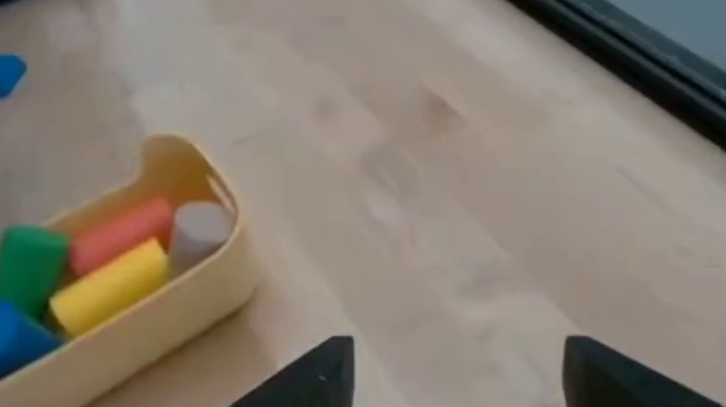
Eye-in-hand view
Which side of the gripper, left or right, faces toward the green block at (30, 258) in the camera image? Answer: left
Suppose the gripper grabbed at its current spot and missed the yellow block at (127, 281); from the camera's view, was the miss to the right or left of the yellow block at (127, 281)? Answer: right
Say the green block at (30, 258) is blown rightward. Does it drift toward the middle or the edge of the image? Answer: the middle
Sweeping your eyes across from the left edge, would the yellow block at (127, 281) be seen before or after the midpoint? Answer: before
